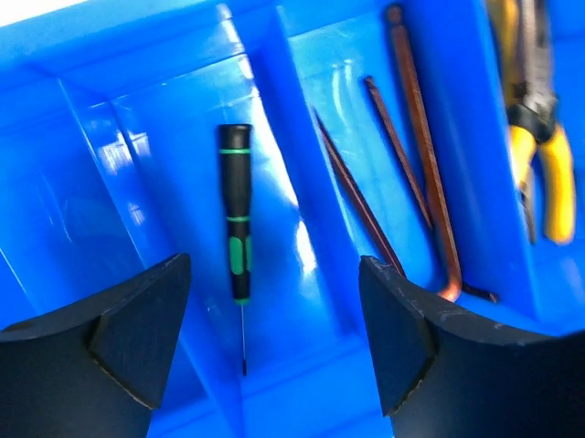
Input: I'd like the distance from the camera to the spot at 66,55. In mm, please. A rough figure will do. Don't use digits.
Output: one hundred ten millimetres
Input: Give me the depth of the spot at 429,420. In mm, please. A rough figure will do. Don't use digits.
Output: seventy-seven millimetres
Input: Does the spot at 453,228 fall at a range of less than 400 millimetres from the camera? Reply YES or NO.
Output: YES
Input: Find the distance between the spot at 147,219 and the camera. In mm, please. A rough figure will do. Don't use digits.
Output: one hundred seventy-five millimetres
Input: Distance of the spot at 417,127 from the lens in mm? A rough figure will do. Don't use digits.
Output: two hundred six millimetres
